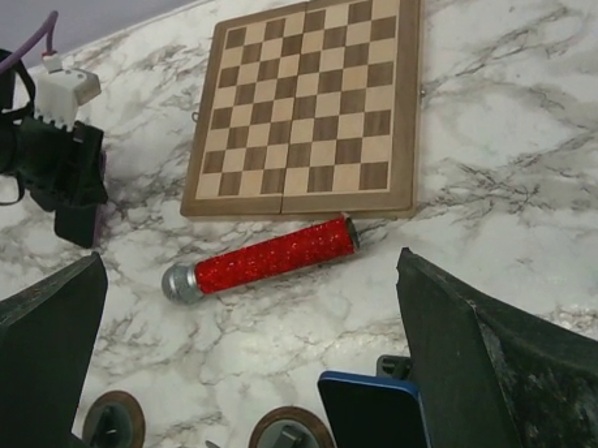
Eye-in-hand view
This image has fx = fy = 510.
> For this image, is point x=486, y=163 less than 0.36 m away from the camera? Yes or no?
No.
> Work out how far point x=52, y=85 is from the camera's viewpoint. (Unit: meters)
0.558 m.
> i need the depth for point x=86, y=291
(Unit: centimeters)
13.1 cm.
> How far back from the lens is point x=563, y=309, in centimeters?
45.7 cm.
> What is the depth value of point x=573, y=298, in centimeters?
45.6 cm.
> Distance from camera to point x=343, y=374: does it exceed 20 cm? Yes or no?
Yes.
